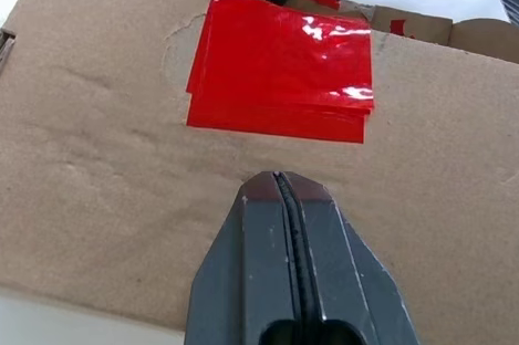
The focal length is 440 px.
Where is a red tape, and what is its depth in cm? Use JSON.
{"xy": [276, 71], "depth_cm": 11.7}
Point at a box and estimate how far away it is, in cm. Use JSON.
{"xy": [66, 189], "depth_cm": 9.9}
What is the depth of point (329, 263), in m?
0.065
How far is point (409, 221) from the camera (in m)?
0.100
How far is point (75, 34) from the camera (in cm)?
11.9
